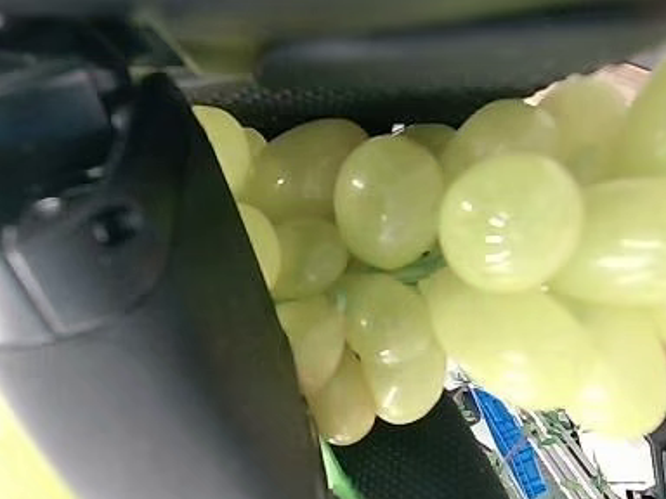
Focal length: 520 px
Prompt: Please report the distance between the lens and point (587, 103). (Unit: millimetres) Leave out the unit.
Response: 103

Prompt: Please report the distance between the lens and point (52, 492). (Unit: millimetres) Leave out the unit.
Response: 77

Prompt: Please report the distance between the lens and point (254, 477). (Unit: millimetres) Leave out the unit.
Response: 64

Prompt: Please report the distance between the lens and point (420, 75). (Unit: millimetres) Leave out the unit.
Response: 65

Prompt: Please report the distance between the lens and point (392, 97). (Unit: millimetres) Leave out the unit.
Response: 96

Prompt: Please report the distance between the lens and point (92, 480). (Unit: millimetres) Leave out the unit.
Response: 57

